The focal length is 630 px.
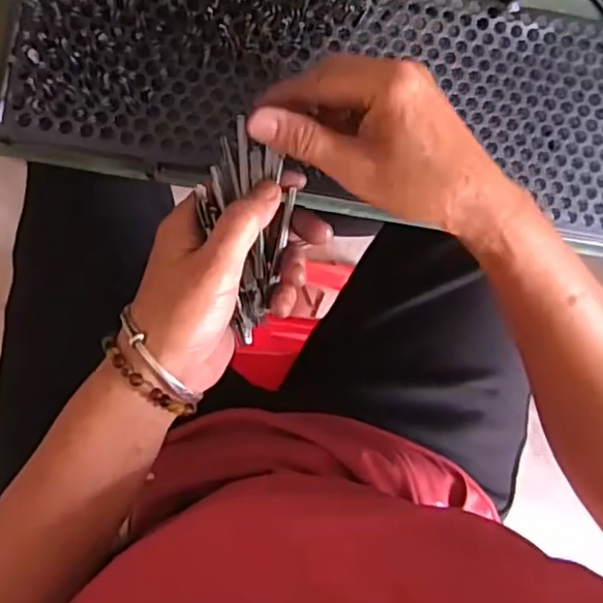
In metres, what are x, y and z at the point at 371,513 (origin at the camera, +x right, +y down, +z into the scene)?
(0.032, 0.092, 0.315)

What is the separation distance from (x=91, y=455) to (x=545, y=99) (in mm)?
340

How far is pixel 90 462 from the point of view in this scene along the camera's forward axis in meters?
0.312

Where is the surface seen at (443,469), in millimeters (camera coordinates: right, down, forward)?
(95, 106, 460)

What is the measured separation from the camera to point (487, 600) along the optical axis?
0.274 metres

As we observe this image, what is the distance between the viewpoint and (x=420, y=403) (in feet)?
1.662

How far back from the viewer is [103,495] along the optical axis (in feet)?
1.068

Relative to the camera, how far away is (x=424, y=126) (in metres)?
0.284

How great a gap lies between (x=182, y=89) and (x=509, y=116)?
21.0 cm

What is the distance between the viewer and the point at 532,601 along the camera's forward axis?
0.273 m

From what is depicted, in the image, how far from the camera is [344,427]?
0.437 meters

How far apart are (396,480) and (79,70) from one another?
1.038ft

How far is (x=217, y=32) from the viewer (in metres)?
0.354

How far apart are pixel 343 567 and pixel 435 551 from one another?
40 millimetres

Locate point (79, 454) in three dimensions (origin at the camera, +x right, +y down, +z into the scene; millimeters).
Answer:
(-103, 66, 309)

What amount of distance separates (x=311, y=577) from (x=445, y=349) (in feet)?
0.816

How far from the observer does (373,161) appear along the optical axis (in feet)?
0.961

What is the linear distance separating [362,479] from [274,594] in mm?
151
